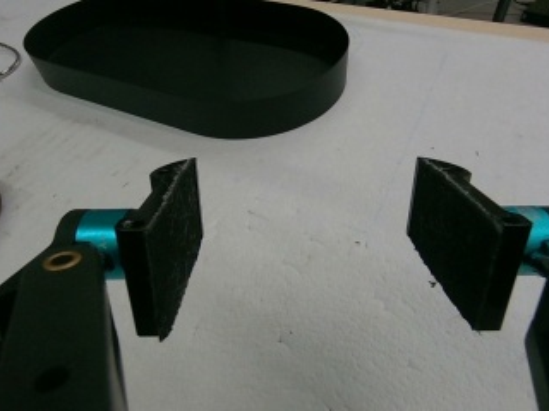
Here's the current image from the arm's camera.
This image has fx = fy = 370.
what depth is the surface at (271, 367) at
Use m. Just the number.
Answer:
0.151
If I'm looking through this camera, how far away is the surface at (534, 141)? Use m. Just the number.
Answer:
0.227
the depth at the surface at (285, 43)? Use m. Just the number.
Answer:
0.335
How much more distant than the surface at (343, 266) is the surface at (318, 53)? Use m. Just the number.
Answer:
0.139
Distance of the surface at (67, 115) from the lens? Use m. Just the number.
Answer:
0.291
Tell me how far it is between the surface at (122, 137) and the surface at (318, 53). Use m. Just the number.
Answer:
0.175
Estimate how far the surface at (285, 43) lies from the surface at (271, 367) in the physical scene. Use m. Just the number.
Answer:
0.281
